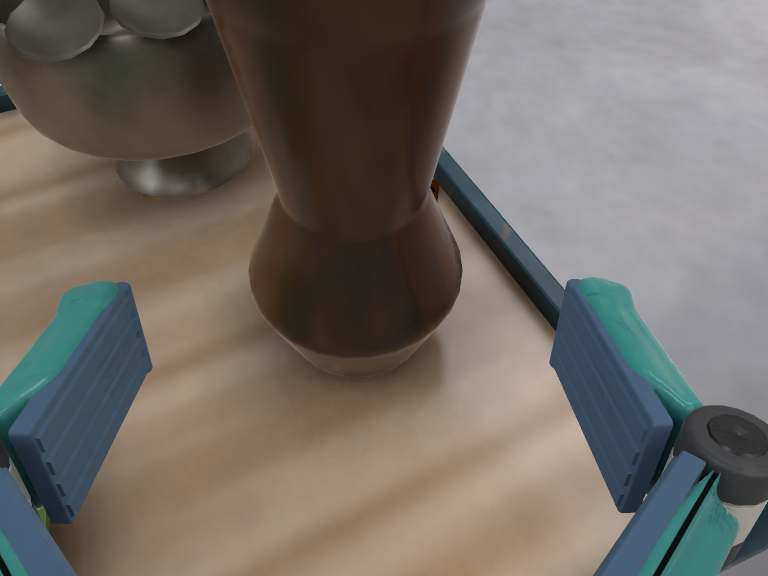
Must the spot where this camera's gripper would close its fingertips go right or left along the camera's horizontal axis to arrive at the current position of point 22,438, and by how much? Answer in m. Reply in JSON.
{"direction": "left", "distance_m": 0.049}

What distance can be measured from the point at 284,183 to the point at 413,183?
4.1 centimetres

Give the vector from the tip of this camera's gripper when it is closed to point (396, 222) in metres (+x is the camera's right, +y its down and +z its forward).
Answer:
(0.012, -0.030, 0.062)

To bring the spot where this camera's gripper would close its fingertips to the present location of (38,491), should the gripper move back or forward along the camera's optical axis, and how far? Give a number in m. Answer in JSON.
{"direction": "back", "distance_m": 0.037}

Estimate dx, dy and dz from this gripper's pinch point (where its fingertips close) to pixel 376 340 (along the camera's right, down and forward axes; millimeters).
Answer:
(5, 12, 84)

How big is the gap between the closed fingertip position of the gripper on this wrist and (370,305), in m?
0.077

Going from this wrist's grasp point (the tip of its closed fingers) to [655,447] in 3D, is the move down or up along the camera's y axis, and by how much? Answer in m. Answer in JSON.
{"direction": "down", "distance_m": 0.019}

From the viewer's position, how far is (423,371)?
0.869 feet

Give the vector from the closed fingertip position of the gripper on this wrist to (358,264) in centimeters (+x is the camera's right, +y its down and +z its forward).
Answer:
(-0.2, -1.6, 6.8)

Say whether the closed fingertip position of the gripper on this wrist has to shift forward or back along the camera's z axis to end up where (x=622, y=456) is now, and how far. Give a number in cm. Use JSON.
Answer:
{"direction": "back", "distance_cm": 3.1}

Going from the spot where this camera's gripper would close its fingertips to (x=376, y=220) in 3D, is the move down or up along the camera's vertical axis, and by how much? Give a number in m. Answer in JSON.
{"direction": "up", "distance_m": 0.030}

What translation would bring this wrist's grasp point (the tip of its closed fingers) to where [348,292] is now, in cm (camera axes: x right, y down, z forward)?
(-0.5, -0.6, 7.4)

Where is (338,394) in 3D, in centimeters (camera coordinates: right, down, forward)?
(-2.0, 4.7, 25.7)

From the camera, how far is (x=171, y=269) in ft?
0.983

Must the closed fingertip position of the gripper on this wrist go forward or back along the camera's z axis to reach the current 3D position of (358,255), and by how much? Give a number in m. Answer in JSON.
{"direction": "forward", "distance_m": 0.067}

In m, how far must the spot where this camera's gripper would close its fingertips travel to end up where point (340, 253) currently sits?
0.070

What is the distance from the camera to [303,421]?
0.816 feet

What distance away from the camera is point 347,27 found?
0.415 ft

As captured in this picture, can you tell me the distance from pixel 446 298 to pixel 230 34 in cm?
12.7

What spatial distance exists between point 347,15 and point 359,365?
14.6 cm
